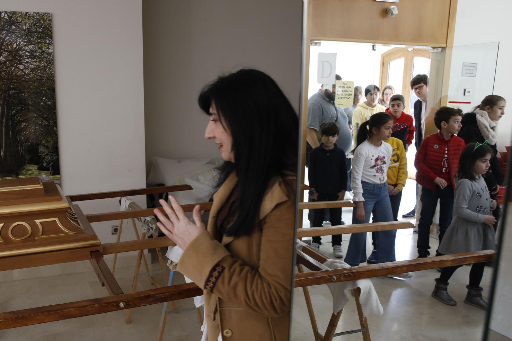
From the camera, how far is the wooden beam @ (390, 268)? 2.12 metres
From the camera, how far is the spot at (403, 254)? 2.02 metres
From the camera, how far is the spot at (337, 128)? 1.97 metres
